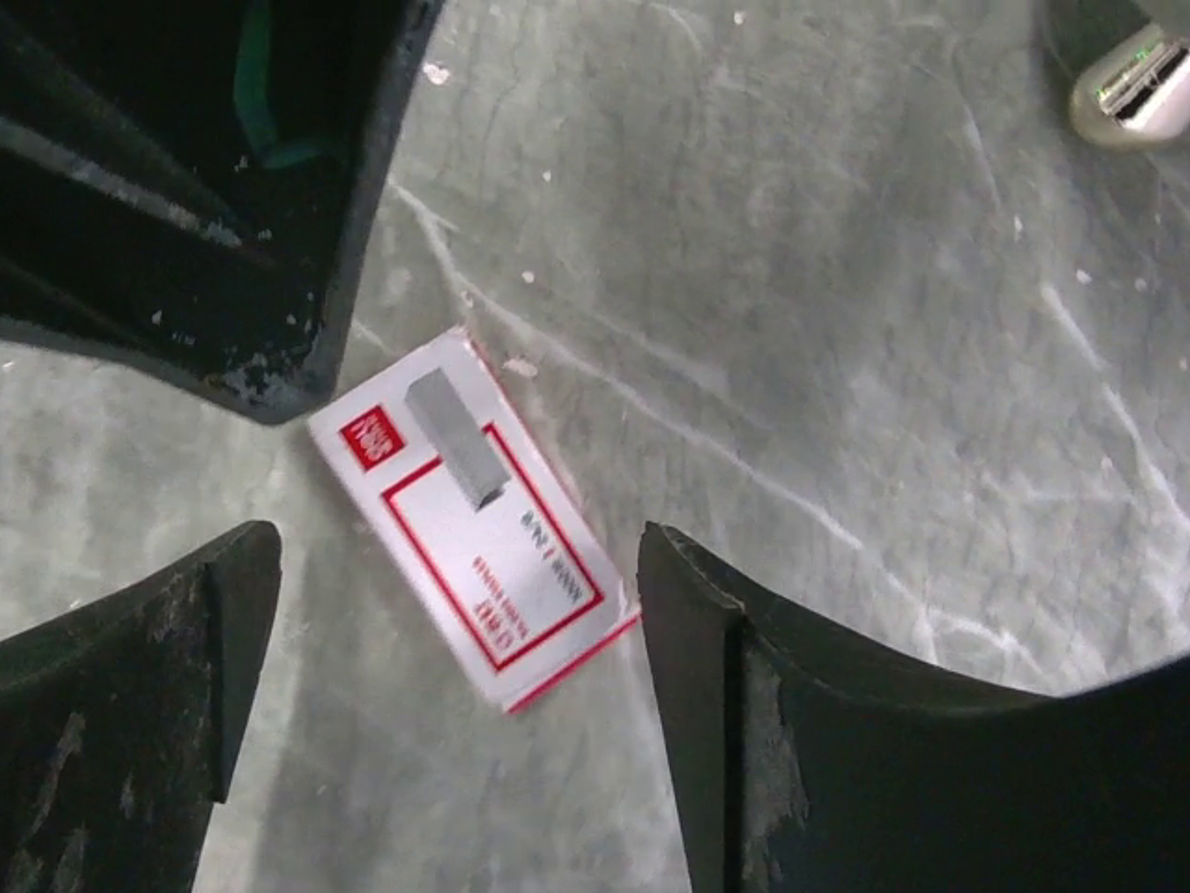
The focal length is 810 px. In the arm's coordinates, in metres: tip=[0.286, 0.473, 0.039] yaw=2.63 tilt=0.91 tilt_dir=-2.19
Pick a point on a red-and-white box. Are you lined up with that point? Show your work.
Red-and-white box: at (424, 441)
Where the gripper would land if lowered straight down: (450, 538)
Offset right in the image ≈ -0.005 m
Offset up in the image ≈ 0.019 m
Image right, in the arm's axes = (cos(yaw), sin(yaw)) = (cos(2.63), sin(2.63)) = (-0.872, 0.490)
Image up, in the arm's axes = (-sin(yaw), cos(yaw)) = (-0.490, -0.872)
Move = offset right · image right + offset up · image up = -0.005 · (-0.872, 0.490) + 0.019 · (-0.490, -0.872) = (-0.005, -0.019) m
New position = tip + move = (0.286, 0.473) + (-0.005, -0.019) = (0.281, 0.454) m
Length of the move = √((-0.005)² + (-0.019)²) = 0.01965 m
Lined up (within 0.02 m)? 0.01965 < 0.02, so yes
